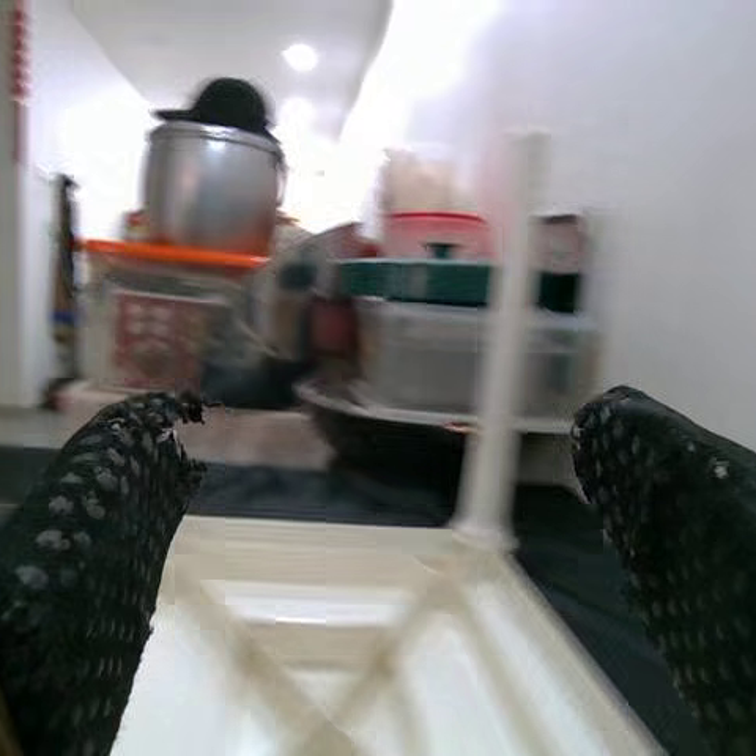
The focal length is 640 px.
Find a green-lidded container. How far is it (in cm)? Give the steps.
Location: (437, 282)
Edges: (414, 300), (417, 260)
Size in pixels = √((417 − 414)² + (300 − 260)²) = 40 px
Physical size ≈ 5.1 cm
Depth = focal length × physical size / size in pixels = 640 × 5.1 / 40 = 81.6 cm
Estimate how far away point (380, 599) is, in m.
0.484
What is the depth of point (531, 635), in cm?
43.5
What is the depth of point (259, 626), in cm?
43.0
